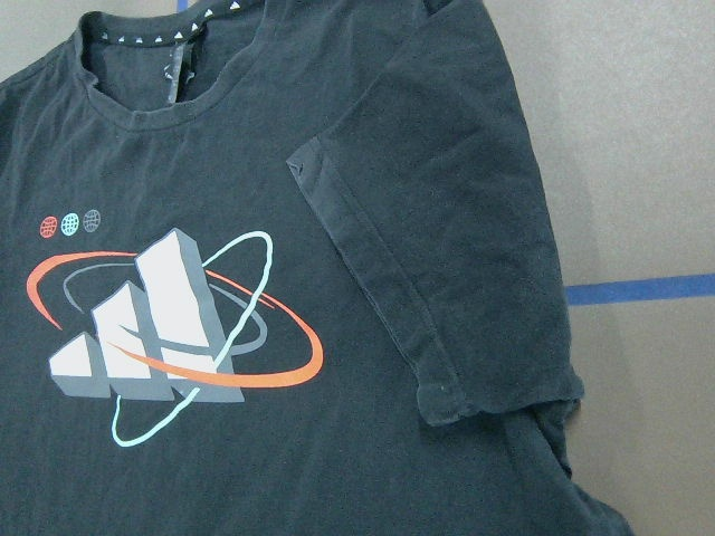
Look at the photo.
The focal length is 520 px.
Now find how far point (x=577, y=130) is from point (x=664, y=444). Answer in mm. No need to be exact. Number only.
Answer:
157
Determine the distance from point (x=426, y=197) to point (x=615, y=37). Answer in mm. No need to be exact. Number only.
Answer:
129
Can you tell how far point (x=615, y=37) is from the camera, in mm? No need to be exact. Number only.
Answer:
272
